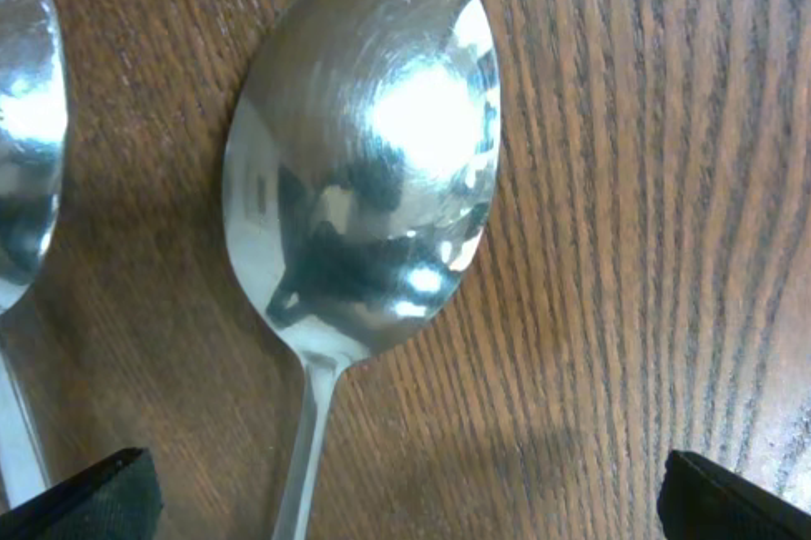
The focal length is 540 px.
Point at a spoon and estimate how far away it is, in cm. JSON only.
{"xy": [364, 142], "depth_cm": 8.4}
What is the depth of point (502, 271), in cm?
10.1
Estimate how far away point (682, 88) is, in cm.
8.7
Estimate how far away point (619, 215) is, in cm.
9.6
